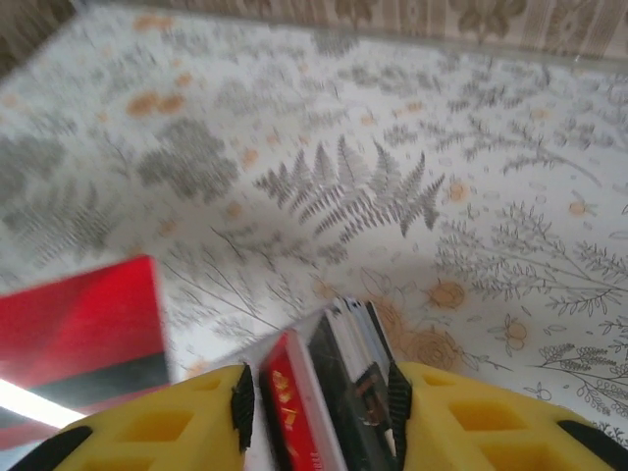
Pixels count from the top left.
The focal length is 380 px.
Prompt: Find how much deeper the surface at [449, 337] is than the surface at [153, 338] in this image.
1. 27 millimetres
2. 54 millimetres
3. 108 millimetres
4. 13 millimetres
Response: 3. 108 millimetres

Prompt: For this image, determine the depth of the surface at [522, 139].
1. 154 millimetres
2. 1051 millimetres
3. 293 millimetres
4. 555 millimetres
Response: 3. 293 millimetres

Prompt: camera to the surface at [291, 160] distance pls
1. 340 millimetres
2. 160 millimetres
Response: 1. 340 millimetres

